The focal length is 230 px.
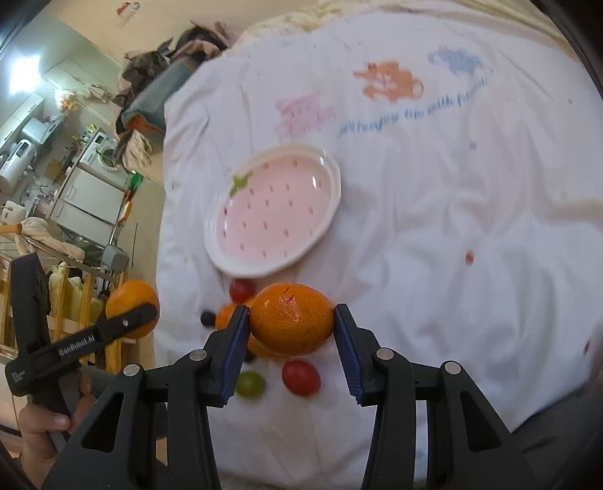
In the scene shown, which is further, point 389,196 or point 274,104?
point 274,104

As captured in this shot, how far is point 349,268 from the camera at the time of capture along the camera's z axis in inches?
8.92

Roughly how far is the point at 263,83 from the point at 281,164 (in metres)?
0.285

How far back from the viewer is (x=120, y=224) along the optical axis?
191.8 cm

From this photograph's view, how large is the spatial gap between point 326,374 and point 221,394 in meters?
0.153

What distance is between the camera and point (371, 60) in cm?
34.2

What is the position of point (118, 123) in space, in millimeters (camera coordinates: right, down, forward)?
(-690, -474, 600)

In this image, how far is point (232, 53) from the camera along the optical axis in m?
0.632

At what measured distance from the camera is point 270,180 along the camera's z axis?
337 mm

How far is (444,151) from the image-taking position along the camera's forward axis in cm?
22.3

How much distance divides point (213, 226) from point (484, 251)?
0.335m

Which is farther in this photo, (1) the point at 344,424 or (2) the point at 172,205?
(2) the point at 172,205

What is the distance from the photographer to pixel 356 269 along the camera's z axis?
0.223 meters

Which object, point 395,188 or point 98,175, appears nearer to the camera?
point 395,188

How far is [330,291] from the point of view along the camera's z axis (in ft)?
0.749

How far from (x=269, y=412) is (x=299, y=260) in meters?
0.168

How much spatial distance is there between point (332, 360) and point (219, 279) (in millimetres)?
178

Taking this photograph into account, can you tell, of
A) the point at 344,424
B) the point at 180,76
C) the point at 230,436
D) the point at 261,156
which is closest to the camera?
the point at 344,424

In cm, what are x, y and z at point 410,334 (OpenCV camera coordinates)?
(8.9, 7.2, 16.6)

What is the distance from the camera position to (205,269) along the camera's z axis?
30.4 cm

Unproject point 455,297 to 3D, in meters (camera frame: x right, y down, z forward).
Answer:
(0.131, 0.043, 0.164)

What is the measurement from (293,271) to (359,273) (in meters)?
0.075

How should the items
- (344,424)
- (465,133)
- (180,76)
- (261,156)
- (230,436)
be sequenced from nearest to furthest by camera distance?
(344,424), (230,436), (465,133), (261,156), (180,76)
